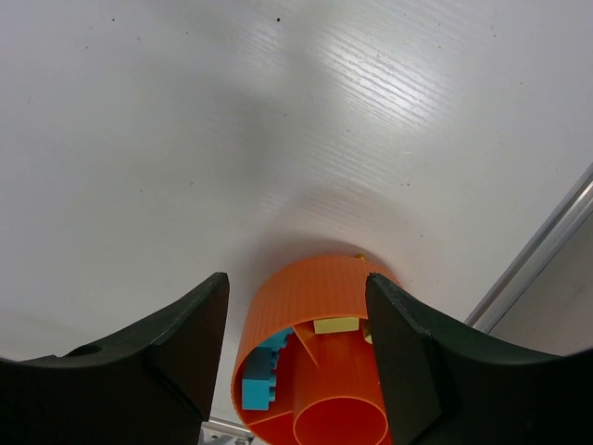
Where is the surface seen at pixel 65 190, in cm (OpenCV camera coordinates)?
(-18.8, -2.9, 28.4)

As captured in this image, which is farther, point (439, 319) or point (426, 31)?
point (426, 31)

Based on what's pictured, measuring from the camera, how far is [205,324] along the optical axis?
0.365ft

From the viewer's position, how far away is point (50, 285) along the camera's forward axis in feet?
1.064

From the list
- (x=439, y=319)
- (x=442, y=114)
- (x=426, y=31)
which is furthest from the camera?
(x=442, y=114)

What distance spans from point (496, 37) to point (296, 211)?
0.600 feet

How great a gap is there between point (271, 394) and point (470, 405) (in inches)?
9.03

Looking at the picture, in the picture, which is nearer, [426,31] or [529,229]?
[426,31]

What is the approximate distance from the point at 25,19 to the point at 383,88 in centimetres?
23.8

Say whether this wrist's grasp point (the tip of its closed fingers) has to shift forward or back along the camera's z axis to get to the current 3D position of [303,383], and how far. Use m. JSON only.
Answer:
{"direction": "forward", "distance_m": 0.094}

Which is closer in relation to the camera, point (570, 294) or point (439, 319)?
point (439, 319)

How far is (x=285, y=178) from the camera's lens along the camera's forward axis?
0.281 metres

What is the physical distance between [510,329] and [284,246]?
26.2 cm

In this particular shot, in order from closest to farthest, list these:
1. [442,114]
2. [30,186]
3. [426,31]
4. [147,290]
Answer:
1. [426,31]
2. [442,114]
3. [30,186]
4. [147,290]

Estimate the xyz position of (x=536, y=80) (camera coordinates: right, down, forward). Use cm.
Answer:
(16.2, -10.2, 25.0)

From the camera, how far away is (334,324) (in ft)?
0.822

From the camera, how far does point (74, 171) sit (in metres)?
0.277

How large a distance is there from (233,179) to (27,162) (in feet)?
0.515

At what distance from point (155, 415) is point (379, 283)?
0.262 ft

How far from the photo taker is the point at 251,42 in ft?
0.785

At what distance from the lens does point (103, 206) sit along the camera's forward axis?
290 mm

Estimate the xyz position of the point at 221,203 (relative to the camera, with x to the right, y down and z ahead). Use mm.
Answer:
(-65, -19, 290)

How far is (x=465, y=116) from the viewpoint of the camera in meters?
0.261

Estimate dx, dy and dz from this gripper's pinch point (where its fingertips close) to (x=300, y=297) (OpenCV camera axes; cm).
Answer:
(0.1, 2.5, 9.6)

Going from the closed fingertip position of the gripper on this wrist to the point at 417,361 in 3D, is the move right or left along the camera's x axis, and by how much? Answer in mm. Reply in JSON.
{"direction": "right", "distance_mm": 29}

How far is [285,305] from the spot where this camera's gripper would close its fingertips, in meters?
0.100

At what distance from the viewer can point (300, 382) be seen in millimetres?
248
